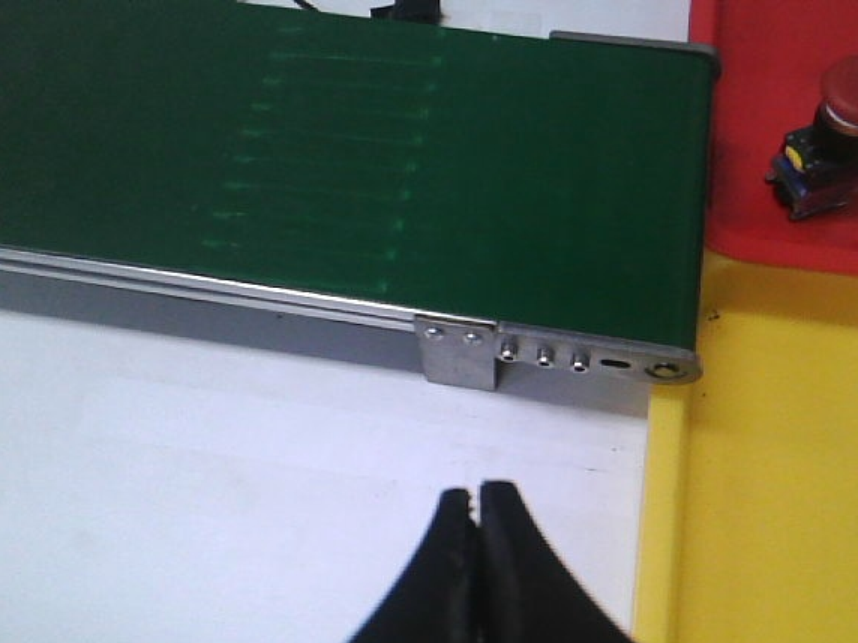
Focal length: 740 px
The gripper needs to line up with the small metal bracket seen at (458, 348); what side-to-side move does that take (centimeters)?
1.0 cm to the left
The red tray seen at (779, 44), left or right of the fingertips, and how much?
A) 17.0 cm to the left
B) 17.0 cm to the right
B) 17.0 cm to the right
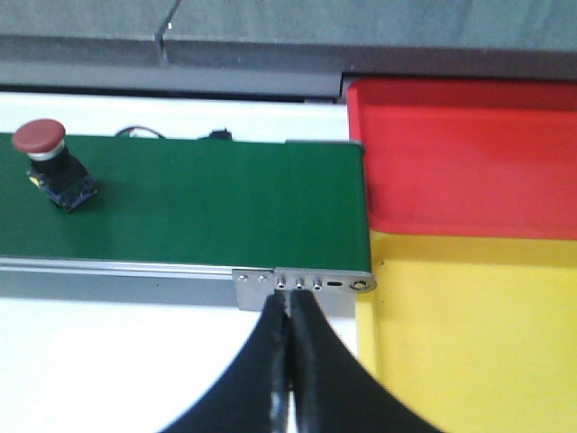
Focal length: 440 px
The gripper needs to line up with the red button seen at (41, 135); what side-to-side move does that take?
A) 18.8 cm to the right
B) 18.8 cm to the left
B) 18.8 cm to the left
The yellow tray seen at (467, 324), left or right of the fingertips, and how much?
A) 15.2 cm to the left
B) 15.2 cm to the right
B) 15.2 cm to the right
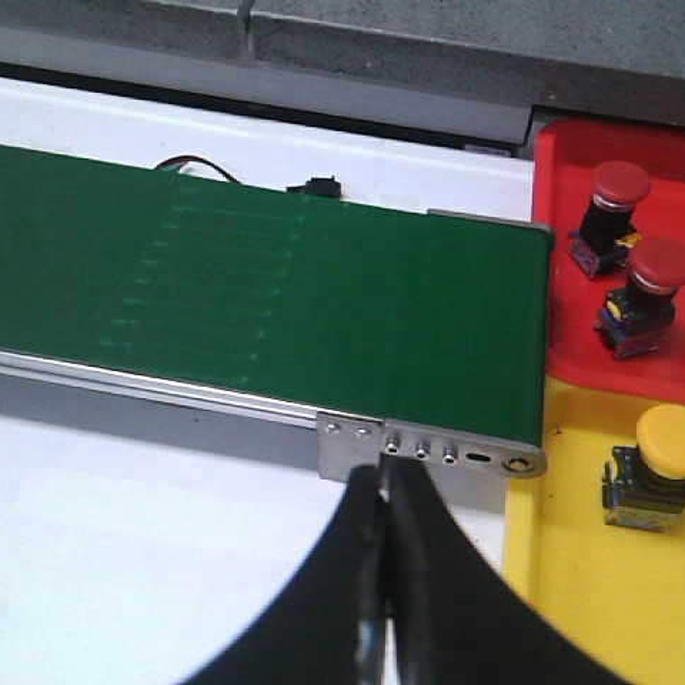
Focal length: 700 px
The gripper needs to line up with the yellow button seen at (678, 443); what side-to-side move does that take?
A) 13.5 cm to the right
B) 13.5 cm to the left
A) 13.5 cm to the right
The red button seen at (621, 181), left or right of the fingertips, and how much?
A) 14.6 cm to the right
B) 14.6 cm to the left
A) 14.6 cm to the right
